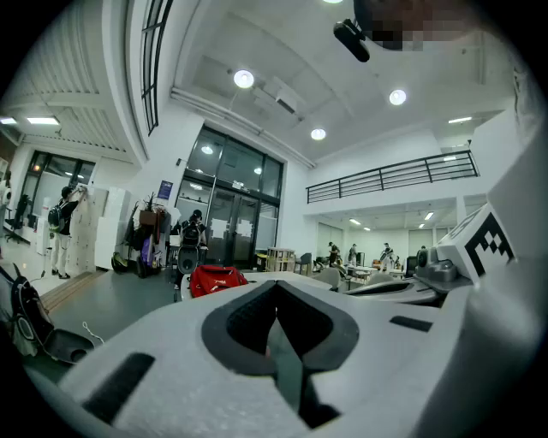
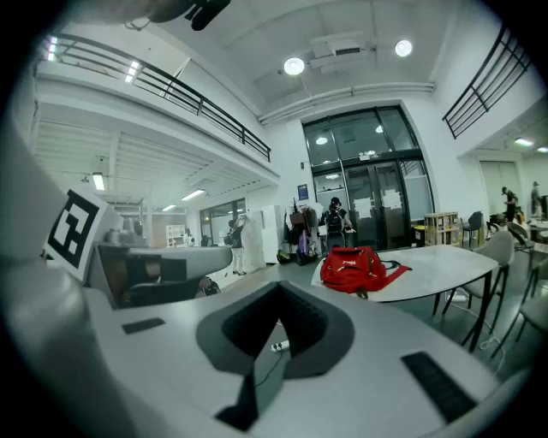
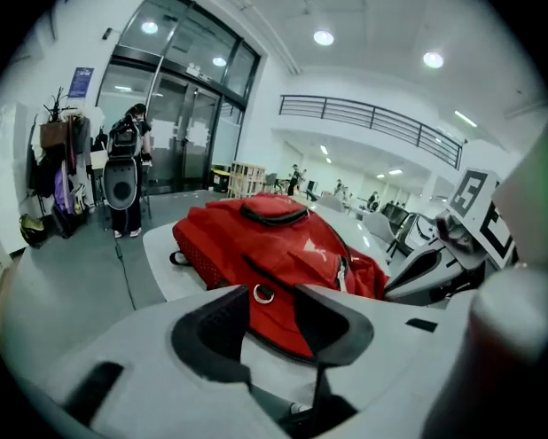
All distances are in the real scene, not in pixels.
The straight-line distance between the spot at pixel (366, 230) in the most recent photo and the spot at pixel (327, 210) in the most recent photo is 1.0 feet.
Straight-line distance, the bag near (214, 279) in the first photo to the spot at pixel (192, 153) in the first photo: 12.5 feet.
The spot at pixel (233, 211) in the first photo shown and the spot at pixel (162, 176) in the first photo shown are 7.0 feet apart.
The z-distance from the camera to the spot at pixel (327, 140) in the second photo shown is 11.4 feet.
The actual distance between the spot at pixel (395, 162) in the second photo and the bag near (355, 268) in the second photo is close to 12.9 feet.
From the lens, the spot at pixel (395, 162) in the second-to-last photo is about 8.9 feet away.
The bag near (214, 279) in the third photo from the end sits 2.2 feet from the camera.
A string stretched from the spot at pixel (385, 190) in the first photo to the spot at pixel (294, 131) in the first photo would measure 11.7 feet.
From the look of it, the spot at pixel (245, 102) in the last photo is 9.8 feet from the camera.
